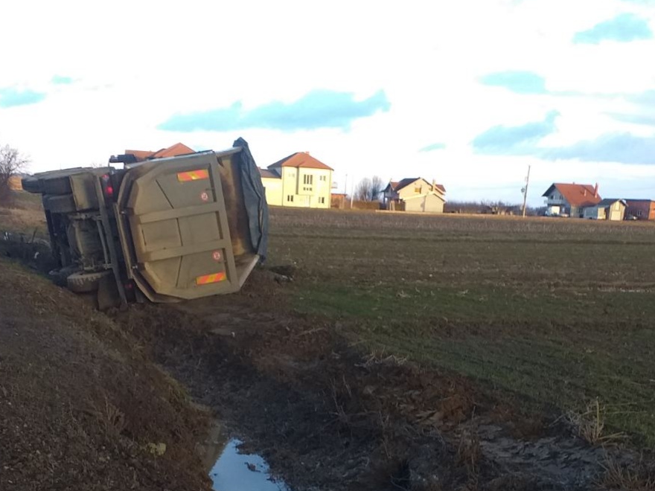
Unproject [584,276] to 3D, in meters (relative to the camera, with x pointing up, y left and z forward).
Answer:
(-0.84, -6.95, 18.33)

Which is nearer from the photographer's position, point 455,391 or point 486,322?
point 455,391

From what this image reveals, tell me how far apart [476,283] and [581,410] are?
9796mm

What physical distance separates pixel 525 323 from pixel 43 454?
8153mm

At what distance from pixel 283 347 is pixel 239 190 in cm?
322

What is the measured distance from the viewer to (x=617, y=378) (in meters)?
7.67

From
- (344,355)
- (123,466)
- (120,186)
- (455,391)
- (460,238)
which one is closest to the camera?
(123,466)

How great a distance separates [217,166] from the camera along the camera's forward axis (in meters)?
11.0

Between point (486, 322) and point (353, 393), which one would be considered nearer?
point (353, 393)

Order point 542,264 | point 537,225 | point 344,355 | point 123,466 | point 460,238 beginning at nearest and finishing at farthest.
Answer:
1. point 123,466
2. point 344,355
3. point 542,264
4. point 460,238
5. point 537,225

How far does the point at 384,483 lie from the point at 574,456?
1.64 meters

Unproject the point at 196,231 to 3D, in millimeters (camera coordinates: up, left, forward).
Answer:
(219, 2098, 10794)

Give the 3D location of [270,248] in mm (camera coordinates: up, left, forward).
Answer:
(-93, 2013, 23894)

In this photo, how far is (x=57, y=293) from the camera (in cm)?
1060

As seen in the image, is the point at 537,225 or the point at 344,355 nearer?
the point at 344,355

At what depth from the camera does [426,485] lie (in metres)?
5.60

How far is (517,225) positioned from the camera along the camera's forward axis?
5013 centimetres

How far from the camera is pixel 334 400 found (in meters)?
7.39

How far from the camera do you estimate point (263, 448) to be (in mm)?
7133

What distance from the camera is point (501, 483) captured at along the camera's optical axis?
532 centimetres

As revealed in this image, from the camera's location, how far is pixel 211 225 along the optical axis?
10.9 metres

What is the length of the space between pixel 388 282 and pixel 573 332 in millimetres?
5826

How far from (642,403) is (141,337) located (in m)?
7.11
